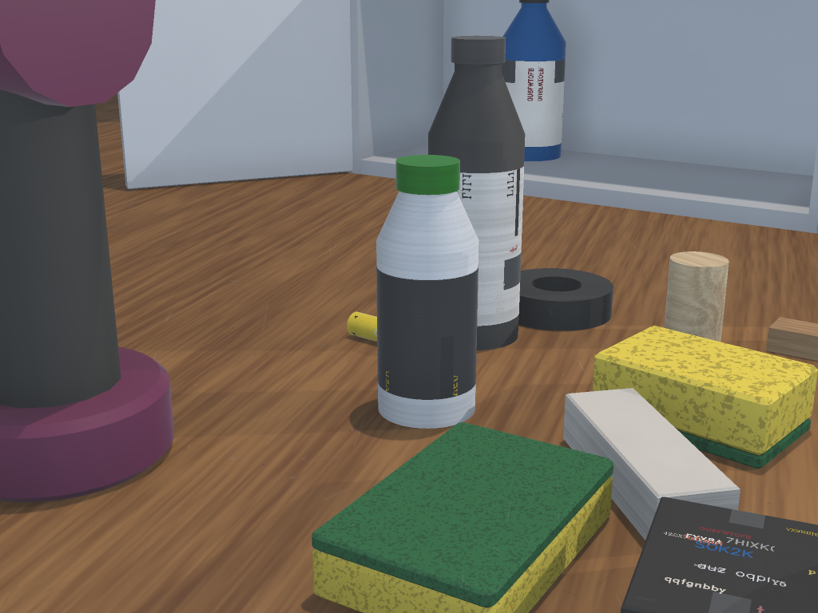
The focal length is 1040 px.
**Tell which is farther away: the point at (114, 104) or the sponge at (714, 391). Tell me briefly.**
The point at (114, 104) lies farther out.

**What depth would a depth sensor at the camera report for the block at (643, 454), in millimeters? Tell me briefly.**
Roughly 422 millimeters from the viewpoint.

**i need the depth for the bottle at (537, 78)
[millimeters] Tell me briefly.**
The camera is 1051 millimeters from the bottle at (537, 78).

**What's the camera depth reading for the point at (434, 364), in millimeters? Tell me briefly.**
Around 491 millimeters.

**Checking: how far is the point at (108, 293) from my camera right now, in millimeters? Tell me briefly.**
Roughly 452 millimeters.

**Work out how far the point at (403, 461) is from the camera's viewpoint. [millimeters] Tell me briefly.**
It's about 469 millimeters away.

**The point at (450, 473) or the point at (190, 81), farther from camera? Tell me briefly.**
The point at (190, 81) is the farther one.

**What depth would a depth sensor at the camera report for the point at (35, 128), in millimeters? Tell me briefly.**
Somewhere near 406 millimeters.

